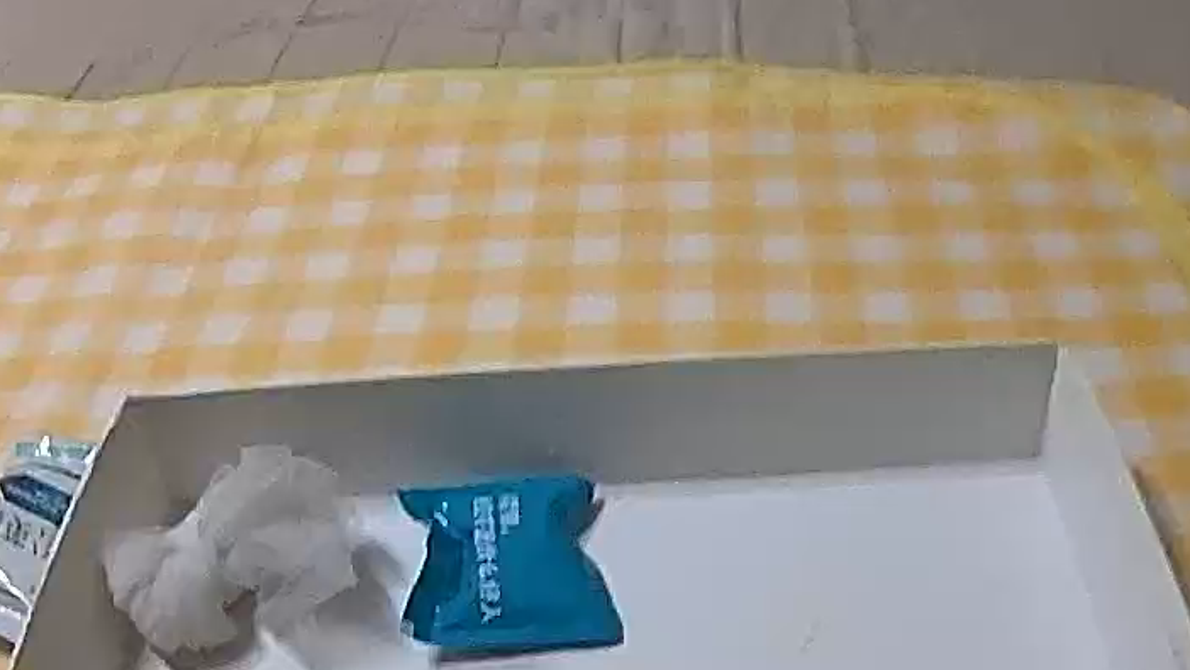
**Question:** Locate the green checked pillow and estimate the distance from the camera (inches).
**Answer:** not found

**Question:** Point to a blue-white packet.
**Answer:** (11,533)

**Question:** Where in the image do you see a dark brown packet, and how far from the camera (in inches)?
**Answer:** no dark brown packet visible

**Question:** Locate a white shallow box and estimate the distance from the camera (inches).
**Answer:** (578,414), 16.0 in

